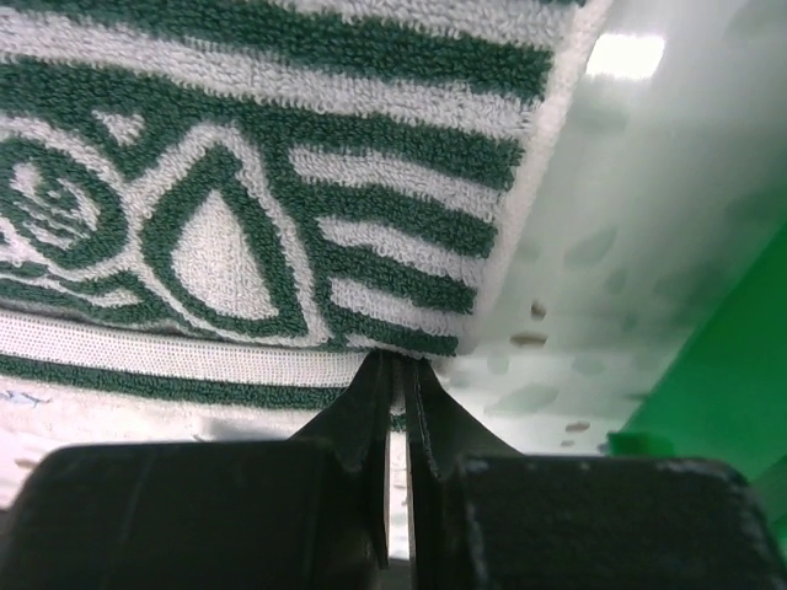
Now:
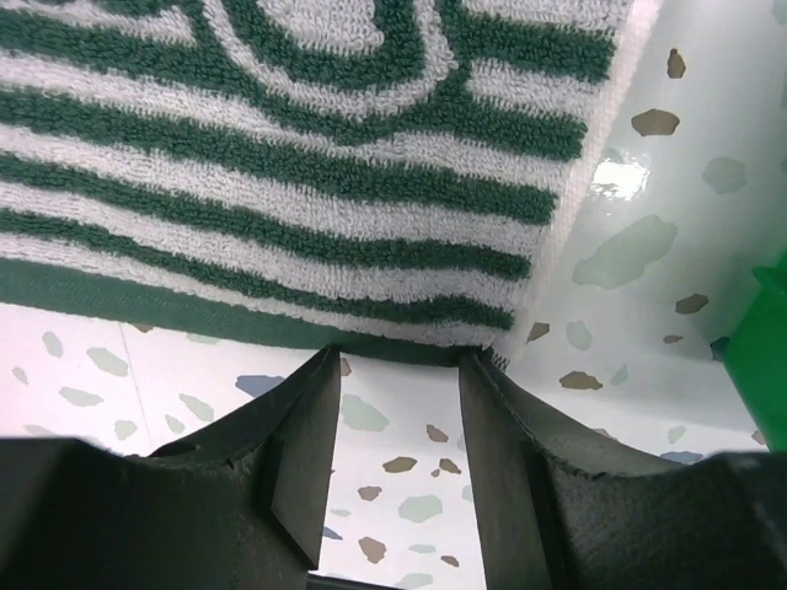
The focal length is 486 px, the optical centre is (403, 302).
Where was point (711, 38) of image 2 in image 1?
[561, 298]
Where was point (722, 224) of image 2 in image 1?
[592, 389]
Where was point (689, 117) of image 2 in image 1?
[554, 337]
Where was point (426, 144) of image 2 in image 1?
[351, 358]
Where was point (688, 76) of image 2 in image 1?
[548, 317]
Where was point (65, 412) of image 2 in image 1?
hidden
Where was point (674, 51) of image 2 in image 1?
[534, 304]
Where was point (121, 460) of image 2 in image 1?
on the gripper
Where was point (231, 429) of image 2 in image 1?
on the gripper
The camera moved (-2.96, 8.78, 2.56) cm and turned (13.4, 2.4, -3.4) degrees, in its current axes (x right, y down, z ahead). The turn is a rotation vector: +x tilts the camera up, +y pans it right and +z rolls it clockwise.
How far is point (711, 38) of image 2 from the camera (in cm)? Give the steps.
Match in image 1: (561, 298)
Lens distortion: small
Without the rotation = (561, 298) rotated by (-13.4, -2.4, 3.4) degrees = (539, 422)
Disparity in y = 422 − 38 = 384 px
Pixels from centre = 422 − 302 = 120 px
Depth = (focal length × move down − pixels from centre × move ahead) ÷ disparity = (486 × 8.78 − 120 × 2.56) ÷ 384 = (4267.08 − 307.2) ÷ 384 = 3959.88 ÷ 384 = 10.3 cm
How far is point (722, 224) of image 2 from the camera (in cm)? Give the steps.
Match in image 1: (592, 389)
Lens distortion: small
Without the rotation = (592, 389) rotated by (-13.4, -2.4, 3.4) degrees = (573, 523)
Disparity in y = 523 − 224 = 299 px
Pixels from centre = 523 − 302 = 221 px
Depth = (focal length × move down − pixels from centre × move ahead) ÷ disparity = (486 × 8.78 − 221 × 2.56) ÷ 299 = (4267.08 − 565.76) ÷ 299 = 3701.32 ÷ 299 = 12.4 cm
